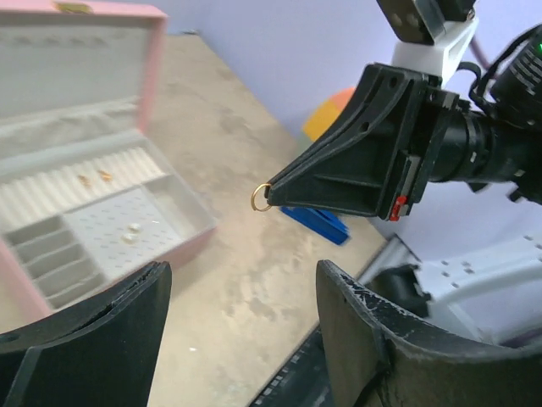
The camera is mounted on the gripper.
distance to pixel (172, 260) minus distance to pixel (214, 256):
-10 cm.
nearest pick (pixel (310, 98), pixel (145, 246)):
Pixel (145, 246).
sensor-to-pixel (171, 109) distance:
71 cm.
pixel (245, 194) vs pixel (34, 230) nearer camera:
Pixel (34, 230).
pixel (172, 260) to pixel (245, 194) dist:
25 cm.
